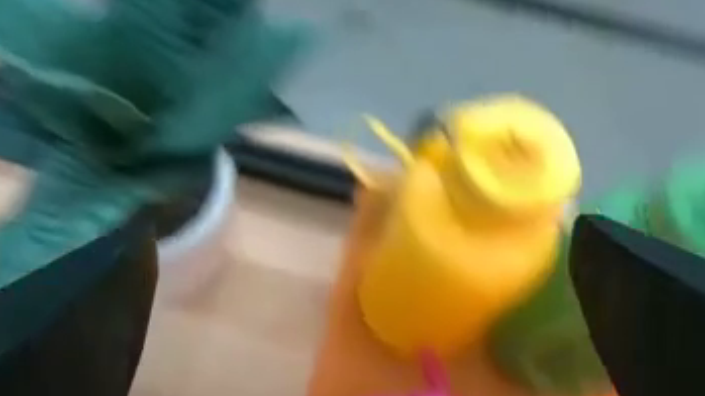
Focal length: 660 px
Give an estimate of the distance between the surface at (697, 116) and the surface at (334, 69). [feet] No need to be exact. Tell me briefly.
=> 3 feet or so.
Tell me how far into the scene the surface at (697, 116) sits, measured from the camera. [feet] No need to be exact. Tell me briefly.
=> Somewhere near 5 feet.
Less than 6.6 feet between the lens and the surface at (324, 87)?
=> yes
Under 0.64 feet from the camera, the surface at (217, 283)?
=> no
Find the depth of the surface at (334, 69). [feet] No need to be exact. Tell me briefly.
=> 5 feet, roughly.
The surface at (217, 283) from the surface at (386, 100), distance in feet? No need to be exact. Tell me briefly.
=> Estimated: 4 feet.
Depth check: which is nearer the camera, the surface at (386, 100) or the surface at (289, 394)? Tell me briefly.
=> The surface at (289, 394) is nearer.
